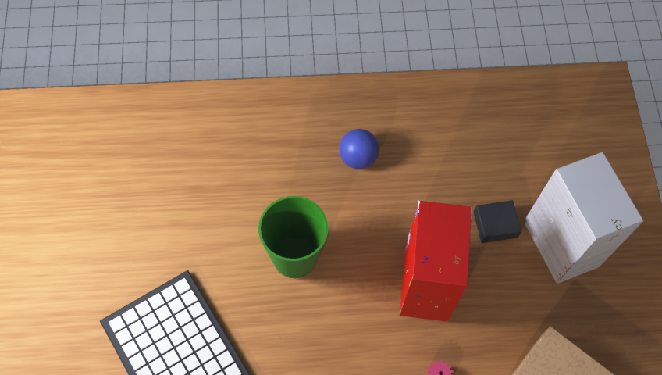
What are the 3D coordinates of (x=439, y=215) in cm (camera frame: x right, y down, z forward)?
(12.9, 3.3, 98.8)

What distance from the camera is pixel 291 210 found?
1072mm

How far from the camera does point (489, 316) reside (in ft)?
3.61

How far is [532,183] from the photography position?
118.0 centimetres

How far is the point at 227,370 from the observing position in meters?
1.05

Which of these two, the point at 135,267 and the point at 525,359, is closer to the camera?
the point at 525,359

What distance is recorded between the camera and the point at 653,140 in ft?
6.49

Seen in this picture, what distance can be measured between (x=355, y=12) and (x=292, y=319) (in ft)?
3.94

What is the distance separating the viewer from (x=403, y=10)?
6.950ft

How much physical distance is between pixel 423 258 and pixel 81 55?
1.36m

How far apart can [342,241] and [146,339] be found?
0.950ft

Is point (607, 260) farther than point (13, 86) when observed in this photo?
No

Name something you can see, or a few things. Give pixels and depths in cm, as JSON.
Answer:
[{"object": "cup", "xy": [293, 234], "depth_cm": 112.9}]

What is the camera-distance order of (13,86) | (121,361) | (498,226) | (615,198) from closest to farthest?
(615,198) < (121,361) < (498,226) < (13,86)

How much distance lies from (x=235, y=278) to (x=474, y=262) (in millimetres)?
324

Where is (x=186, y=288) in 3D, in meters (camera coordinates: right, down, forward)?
(-0.190, 0.133, 1.089)

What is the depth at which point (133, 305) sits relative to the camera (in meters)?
1.08

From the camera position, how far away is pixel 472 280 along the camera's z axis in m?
1.12
